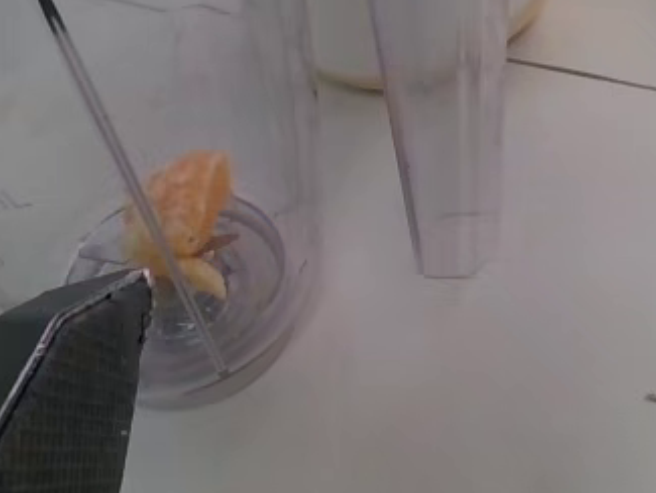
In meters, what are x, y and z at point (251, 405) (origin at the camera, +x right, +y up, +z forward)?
(-0.023, -0.048, 0.245)

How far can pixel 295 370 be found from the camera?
0.821 ft

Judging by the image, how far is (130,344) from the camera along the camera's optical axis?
0.094 m

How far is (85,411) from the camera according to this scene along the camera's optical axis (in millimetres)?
78

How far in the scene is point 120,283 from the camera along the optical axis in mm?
95

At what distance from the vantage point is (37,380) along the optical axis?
69 millimetres

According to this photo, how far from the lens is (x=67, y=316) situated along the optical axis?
0.079 m

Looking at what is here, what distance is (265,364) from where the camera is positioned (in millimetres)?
253

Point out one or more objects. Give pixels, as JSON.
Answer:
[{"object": "segment", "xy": [182, 215]}]

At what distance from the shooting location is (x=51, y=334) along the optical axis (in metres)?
0.075
